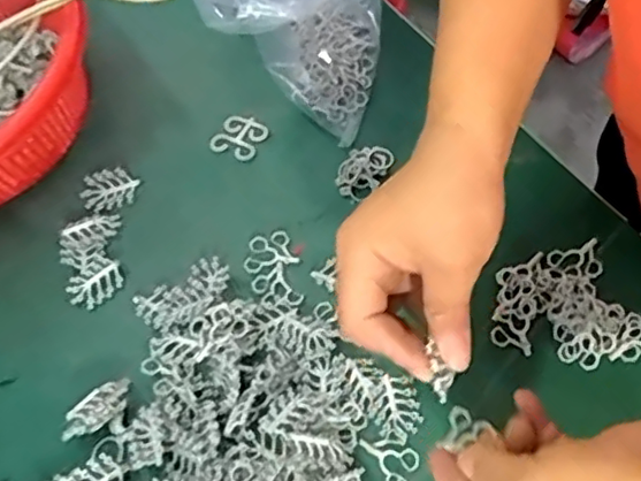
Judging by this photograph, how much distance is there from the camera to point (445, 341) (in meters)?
0.306

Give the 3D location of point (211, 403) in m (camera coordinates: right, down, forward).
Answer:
(-0.062, 0.096, 0.428)

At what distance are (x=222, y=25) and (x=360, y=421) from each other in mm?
254

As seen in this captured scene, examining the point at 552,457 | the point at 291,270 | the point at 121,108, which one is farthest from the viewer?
the point at 121,108

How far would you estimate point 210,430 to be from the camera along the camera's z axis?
401mm

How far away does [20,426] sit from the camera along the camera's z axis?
17.77 inches

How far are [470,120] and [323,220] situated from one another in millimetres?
188

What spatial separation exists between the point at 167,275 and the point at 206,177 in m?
0.078

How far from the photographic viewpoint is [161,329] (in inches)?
17.69

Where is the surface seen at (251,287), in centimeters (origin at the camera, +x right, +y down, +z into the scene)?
(-4.2, 2.9, 45.8)

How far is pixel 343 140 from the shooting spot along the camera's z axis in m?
0.492

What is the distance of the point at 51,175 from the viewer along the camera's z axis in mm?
524

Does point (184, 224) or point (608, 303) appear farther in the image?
point (184, 224)

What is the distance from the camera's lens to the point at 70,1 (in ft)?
1.490

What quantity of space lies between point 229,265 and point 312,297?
6.1cm

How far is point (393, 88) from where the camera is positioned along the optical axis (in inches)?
20.05

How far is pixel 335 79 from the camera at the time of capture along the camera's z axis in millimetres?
505

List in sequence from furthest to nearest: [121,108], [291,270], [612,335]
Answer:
[121,108] > [291,270] > [612,335]

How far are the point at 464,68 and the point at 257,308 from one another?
8.43 inches

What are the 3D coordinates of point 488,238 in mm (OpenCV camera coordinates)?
(76, -1, 292)

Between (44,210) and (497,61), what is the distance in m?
0.352

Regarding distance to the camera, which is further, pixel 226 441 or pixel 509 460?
pixel 226 441

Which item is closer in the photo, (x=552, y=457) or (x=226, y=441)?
(x=552, y=457)
